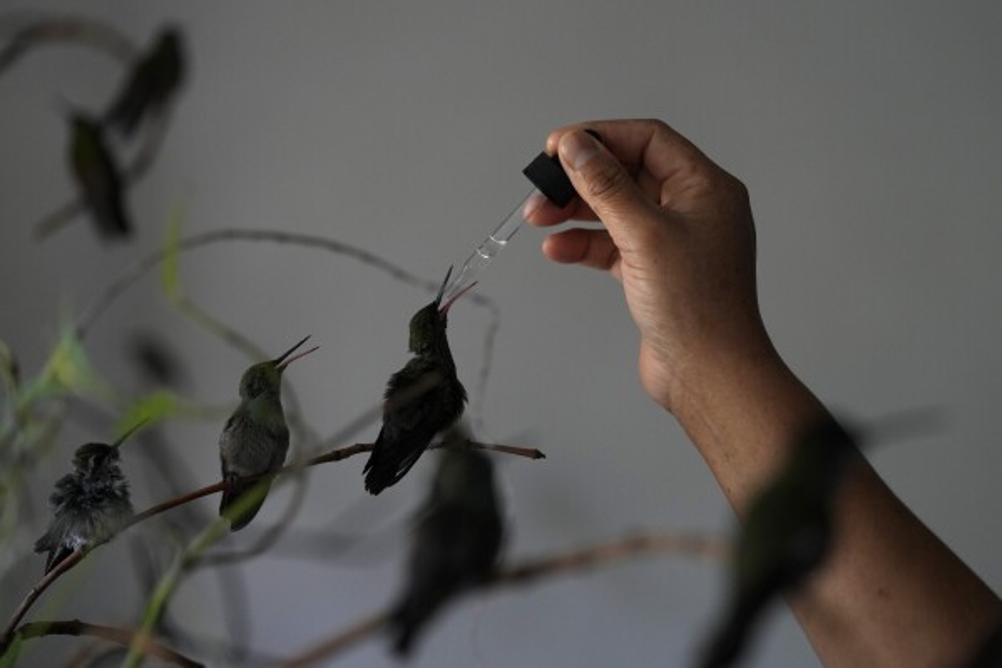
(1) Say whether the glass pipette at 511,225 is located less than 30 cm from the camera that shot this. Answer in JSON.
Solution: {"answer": false}
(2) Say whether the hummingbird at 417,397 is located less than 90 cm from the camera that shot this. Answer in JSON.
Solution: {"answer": true}
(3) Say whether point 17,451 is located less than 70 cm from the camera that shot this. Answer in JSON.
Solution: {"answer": true}
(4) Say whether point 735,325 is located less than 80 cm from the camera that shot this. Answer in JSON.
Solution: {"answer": true}
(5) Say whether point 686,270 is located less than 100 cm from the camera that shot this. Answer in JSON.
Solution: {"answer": true}
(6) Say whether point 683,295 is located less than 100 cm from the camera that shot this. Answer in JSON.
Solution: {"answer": true}
